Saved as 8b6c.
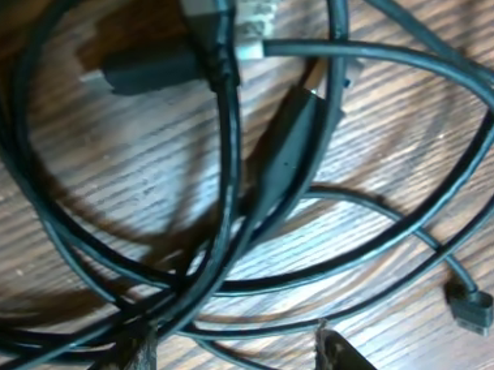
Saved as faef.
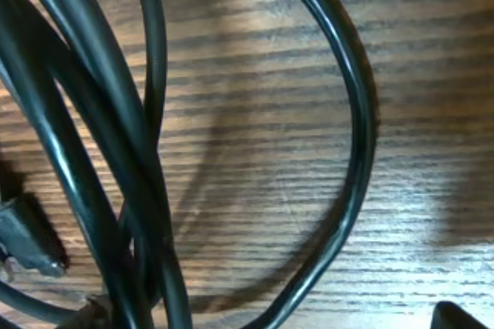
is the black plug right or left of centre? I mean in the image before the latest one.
Right
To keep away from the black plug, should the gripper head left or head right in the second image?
Right
